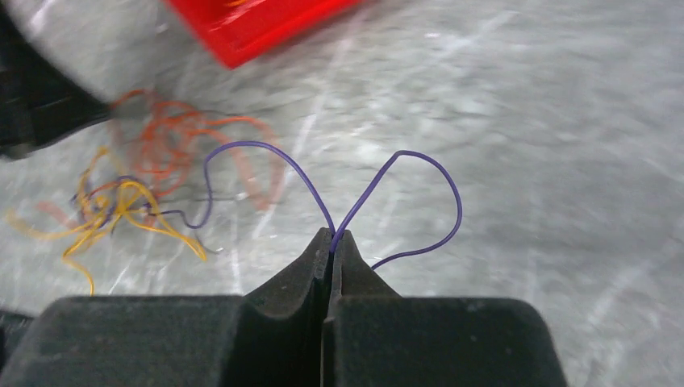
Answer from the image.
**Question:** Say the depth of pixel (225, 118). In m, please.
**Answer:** 0.258m

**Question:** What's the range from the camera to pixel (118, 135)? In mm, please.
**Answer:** 282mm

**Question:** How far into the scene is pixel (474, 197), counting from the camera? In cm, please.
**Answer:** 22.1cm

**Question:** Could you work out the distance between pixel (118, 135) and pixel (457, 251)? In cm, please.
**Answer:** 27.7cm

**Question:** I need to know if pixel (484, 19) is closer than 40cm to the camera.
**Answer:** yes

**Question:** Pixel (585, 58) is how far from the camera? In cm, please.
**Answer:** 20.1cm

